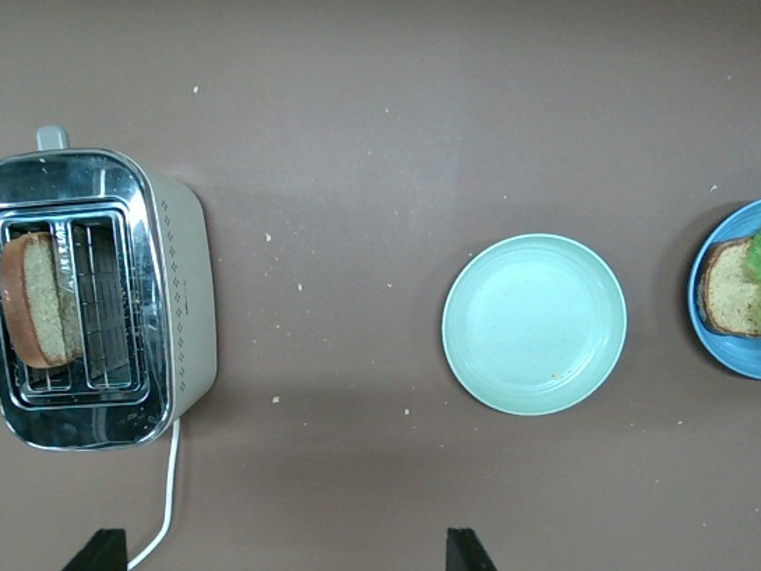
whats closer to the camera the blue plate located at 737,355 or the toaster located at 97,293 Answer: the toaster
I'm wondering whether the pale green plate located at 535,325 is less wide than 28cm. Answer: yes
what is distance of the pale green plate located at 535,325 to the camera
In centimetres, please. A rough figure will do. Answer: approx. 60cm
